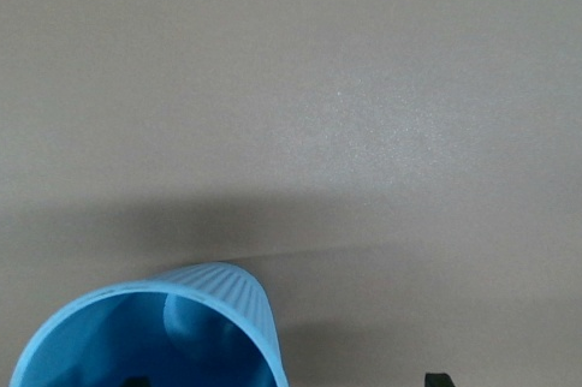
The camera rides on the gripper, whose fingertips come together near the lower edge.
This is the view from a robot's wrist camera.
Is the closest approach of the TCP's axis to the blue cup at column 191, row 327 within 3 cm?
No.
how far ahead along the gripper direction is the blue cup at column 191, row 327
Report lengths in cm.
6.6 cm forward.
